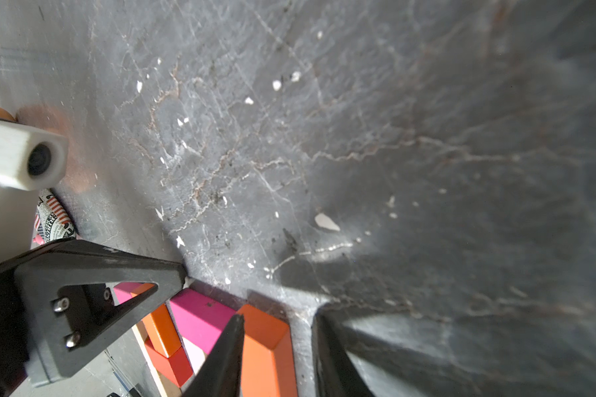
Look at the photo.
Determine the lateral and vertical displacement of the end effector required to align it with the smooth orange brick at (x=269, y=379) in the gripper's frame.
=> 0.6 cm left, 3.2 cm down
What's the z-distance of the smooth orange brick at (x=269, y=379) from the camera?
=> 10.6 cm
